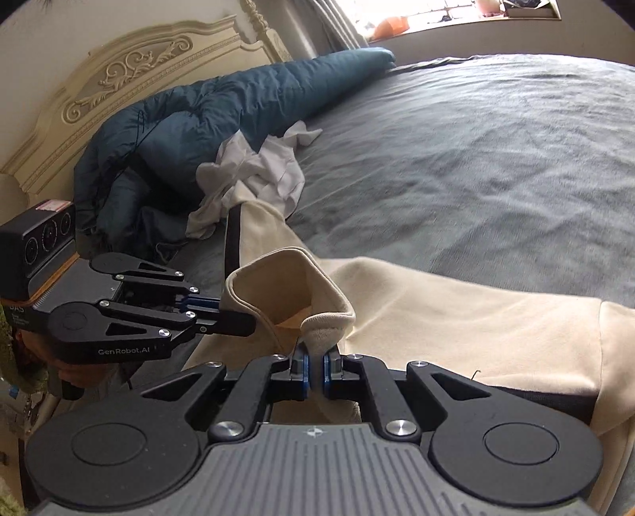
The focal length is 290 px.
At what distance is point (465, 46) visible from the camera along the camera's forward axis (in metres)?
1.252

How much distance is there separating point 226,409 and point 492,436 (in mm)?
61

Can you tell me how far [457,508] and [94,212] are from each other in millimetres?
1124

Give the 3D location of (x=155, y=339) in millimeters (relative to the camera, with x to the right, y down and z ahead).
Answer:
(-93, 39, 152)

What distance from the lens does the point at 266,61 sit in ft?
4.639

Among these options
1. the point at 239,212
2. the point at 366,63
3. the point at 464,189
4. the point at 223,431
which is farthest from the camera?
the point at 366,63

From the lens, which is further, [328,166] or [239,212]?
[328,166]

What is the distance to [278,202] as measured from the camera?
638mm

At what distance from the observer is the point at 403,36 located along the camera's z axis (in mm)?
1439

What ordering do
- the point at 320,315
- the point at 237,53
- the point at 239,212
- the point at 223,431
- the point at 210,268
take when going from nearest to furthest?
the point at 223,431 → the point at 320,315 → the point at 239,212 → the point at 210,268 → the point at 237,53

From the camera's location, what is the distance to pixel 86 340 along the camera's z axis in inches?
5.09

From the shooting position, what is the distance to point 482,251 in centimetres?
31.5

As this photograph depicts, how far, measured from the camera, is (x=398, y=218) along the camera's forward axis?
427 mm

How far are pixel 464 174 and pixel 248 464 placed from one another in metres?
0.491

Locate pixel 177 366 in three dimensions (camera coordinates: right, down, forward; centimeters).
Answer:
(-22.1, 15.2, 42.5)

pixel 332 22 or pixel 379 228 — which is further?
pixel 332 22

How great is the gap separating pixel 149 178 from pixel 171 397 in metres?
0.885

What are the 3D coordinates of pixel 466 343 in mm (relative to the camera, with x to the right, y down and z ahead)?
(135, 64, 236)

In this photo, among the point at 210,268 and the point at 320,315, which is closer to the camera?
the point at 320,315

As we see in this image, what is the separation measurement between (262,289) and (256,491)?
5.60 inches

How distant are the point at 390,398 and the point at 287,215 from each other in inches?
21.82

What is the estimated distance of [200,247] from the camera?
2.342 ft

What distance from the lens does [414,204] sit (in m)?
0.433
